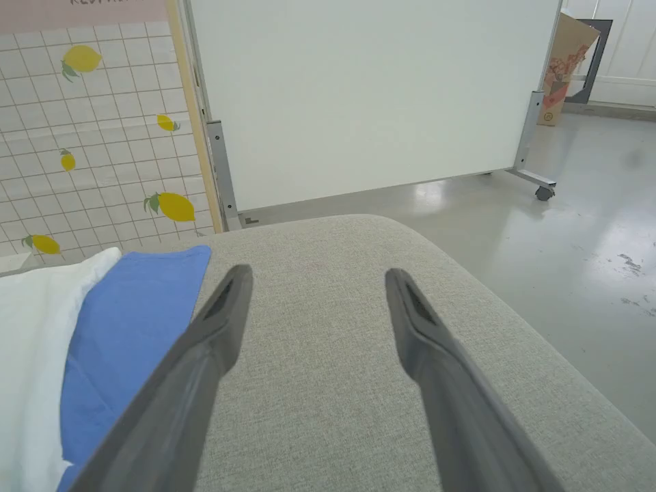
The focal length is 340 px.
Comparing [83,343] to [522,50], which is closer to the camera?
[83,343]

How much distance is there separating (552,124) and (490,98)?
1.48 metres

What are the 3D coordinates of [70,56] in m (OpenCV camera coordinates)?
(-0.515, -0.382, 0.628)

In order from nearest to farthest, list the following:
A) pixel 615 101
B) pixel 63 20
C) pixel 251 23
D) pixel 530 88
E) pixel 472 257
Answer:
pixel 63 20 → pixel 251 23 → pixel 472 257 → pixel 530 88 → pixel 615 101

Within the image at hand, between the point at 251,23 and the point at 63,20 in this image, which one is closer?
the point at 63,20

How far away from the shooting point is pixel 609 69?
2.28 metres

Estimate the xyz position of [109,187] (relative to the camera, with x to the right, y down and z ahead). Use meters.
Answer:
(-0.524, -0.141, 0.774)

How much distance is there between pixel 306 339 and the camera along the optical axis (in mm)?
269

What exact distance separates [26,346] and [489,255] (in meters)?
1.09

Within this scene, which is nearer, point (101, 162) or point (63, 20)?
point (63, 20)

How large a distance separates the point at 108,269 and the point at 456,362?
38.7 centimetres

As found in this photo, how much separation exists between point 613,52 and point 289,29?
249.6 centimetres

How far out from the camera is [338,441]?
206mm

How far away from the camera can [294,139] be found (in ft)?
3.38

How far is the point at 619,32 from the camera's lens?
216.7cm

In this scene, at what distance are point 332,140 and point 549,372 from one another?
0.93 m

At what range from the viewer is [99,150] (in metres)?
0.73

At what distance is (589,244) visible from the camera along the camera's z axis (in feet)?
3.56

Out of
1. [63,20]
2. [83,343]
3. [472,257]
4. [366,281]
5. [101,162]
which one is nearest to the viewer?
[83,343]

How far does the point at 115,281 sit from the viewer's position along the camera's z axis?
0.33 metres

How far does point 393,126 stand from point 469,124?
0.948ft

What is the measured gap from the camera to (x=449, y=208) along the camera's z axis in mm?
1327

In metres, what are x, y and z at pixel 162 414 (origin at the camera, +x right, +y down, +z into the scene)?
(-0.030, 0.031, 0.060)
